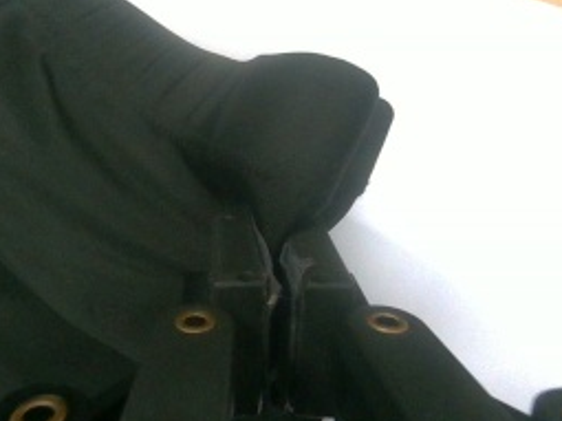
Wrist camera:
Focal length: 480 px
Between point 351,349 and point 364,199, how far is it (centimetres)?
15.5 centimeters
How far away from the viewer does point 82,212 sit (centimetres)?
14.4 centimeters
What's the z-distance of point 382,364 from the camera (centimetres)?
6.4 centimeters
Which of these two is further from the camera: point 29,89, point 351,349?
point 29,89
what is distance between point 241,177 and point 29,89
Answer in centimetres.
8.5 centimeters
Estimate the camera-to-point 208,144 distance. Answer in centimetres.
13.5 centimeters
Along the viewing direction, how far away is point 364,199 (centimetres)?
21.9 centimeters
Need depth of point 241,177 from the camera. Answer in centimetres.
12.5 centimeters
